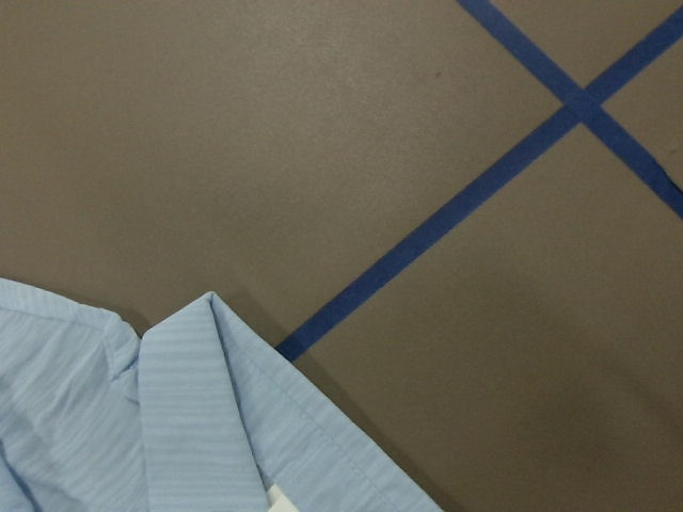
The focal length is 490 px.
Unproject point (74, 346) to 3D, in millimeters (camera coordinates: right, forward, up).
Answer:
(-125, 230, -43)

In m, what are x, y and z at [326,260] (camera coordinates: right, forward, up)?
(-0.007, 0.217, -0.003)

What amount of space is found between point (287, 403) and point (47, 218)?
154 millimetres

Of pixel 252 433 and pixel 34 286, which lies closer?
pixel 252 433

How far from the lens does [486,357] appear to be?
0.199 meters

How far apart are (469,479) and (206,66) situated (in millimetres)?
221

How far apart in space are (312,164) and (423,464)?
5.36 inches

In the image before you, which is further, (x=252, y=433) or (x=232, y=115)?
(x=232, y=115)

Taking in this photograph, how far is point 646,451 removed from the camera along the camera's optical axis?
0.185 metres

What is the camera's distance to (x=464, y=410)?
0.197 m

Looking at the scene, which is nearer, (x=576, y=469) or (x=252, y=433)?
(x=576, y=469)

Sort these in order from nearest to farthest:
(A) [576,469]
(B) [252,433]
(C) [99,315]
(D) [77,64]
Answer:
(A) [576,469]
(B) [252,433]
(C) [99,315]
(D) [77,64]

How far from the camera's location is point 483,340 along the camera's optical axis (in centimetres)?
20.1

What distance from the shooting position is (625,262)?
0.643 ft

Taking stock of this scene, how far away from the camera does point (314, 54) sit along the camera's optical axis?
23.5cm

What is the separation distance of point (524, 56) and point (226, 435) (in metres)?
0.208

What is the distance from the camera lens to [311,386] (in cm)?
20.6

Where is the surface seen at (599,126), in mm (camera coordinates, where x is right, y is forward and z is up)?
(107, 205, 53)

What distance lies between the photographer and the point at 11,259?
0.247m

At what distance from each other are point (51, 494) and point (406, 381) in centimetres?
16.7

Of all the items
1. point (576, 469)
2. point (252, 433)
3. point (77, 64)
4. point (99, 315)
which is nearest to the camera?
point (576, 469)

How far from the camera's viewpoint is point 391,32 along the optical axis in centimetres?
22.9

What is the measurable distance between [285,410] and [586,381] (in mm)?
121
